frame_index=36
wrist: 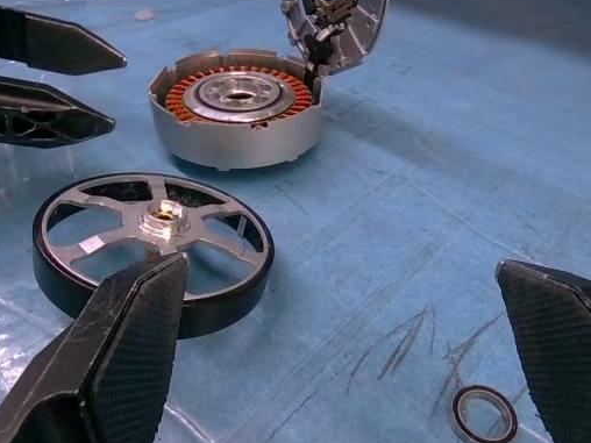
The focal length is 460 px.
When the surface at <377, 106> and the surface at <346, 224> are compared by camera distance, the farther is the surface at <377, 106>.
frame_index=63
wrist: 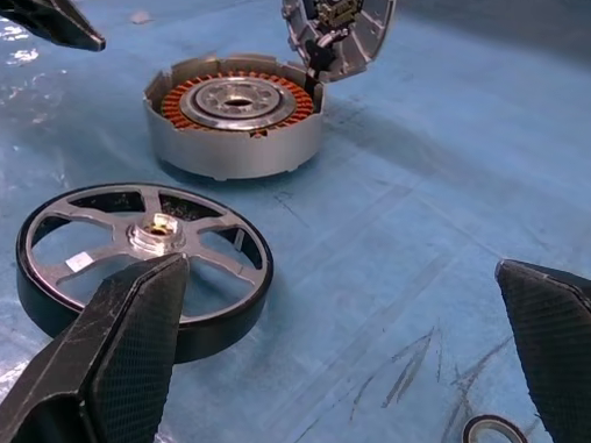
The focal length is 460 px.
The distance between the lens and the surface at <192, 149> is 21 centimetres.
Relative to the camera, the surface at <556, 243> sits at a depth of 21 centimetres.
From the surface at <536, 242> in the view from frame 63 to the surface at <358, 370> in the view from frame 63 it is 11 centimetres.
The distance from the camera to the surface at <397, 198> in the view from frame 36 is 23 centimetres.
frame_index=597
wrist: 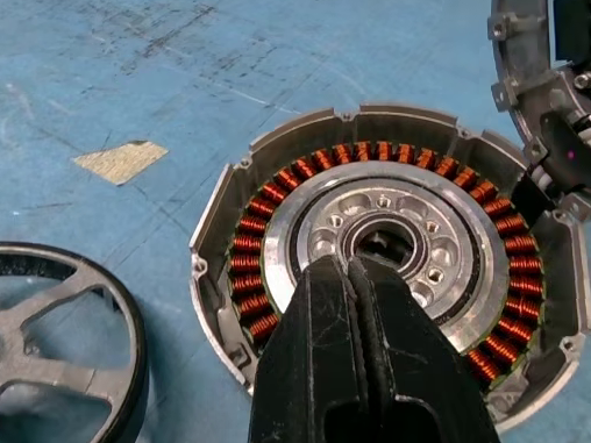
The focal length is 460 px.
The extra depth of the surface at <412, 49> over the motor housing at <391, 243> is 10 centimetres.
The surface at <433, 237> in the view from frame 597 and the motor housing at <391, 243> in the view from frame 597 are 1 centimetre apart.
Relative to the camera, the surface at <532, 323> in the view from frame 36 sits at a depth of 9 centimetres.
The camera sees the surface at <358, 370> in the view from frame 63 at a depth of 15 centimetres.
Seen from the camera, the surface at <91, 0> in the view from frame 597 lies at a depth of 27 centimetres.
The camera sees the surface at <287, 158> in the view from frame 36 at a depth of 23 centimetres.
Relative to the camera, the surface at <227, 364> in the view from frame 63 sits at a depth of 15 centimetres.
